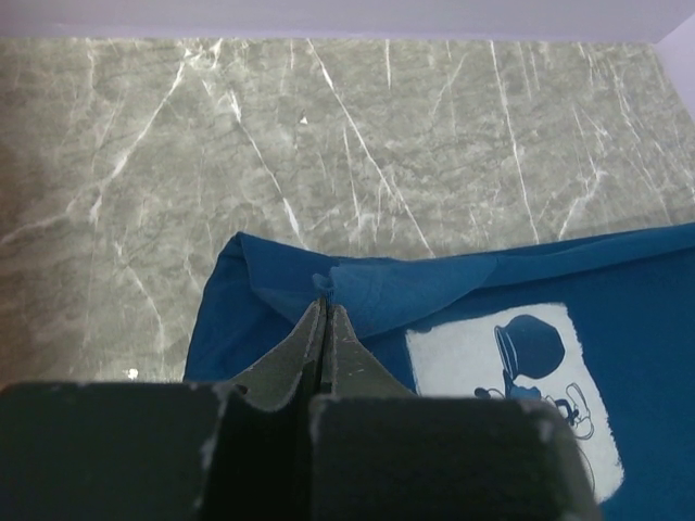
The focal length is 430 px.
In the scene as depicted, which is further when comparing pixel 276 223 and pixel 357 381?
pixel 276 223

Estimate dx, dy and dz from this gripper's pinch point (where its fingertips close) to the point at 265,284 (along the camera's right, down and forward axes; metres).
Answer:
(-0.048, -0.003, 0.135)

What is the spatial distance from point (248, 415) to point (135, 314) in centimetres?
28.3

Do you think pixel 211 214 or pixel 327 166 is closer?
pixel 211 214

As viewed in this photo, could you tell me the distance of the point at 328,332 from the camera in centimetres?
11.6

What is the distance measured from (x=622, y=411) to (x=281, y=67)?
459 millimetres

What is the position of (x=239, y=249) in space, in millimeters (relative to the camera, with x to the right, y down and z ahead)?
(-74, -10, 296)

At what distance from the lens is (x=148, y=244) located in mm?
307

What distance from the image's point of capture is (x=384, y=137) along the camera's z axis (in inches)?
16.24

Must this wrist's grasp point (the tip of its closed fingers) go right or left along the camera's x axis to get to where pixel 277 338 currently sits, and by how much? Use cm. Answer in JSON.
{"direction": "left", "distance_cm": 4.2}

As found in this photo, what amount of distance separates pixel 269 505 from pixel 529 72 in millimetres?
587

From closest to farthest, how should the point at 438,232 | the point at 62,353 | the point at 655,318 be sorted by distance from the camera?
the point at 62,353, the point at 438,232, the point at 655,318

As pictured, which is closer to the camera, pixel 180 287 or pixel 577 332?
pixel 180 287

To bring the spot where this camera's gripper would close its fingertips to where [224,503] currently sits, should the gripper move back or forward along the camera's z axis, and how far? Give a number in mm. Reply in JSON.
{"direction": "back", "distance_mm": 110}

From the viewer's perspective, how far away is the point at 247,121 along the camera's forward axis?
1.204ft

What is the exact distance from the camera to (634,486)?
377mm

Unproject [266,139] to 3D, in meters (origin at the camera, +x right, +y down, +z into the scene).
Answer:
(-0.069, -0.107, 0.367)

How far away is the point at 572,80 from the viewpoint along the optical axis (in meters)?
0.548

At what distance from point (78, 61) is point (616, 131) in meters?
0.601

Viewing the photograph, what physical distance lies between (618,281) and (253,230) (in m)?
0.385

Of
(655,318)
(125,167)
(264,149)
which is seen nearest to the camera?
(125,167)

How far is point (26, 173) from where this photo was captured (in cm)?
29.5

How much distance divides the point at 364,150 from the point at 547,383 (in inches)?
10.72

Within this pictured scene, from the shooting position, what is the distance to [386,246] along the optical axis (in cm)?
37.4

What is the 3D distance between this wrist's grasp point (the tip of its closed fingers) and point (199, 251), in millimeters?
200

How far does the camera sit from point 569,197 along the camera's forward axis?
18.72 inches

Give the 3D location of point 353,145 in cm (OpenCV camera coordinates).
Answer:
(0.7, -10.9, 39.7)
